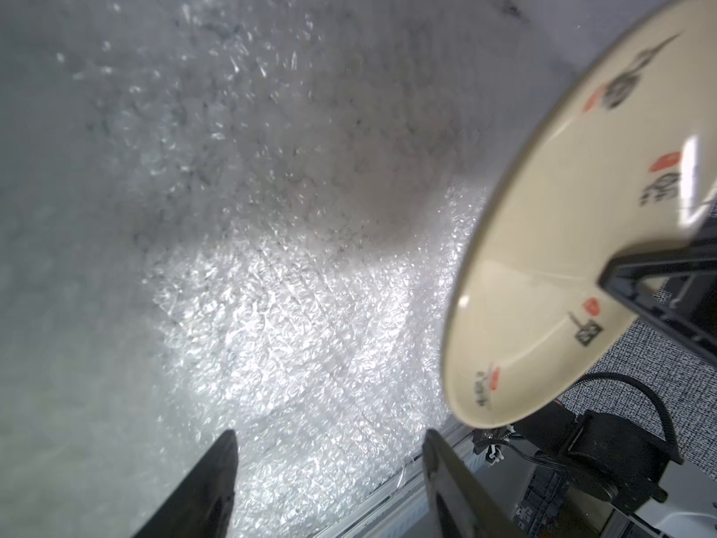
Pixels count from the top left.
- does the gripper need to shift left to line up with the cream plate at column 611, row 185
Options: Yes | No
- No
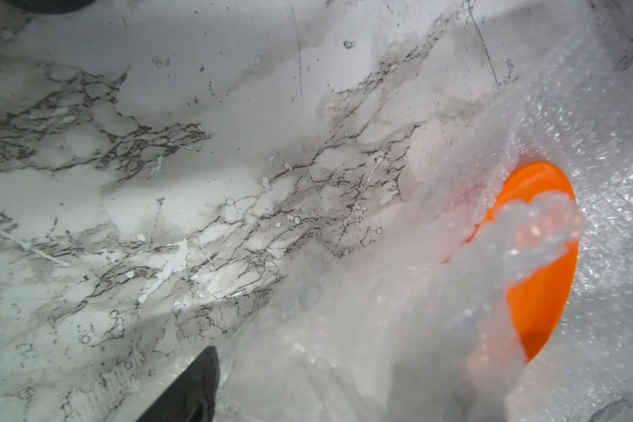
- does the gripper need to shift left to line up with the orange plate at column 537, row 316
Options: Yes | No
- No
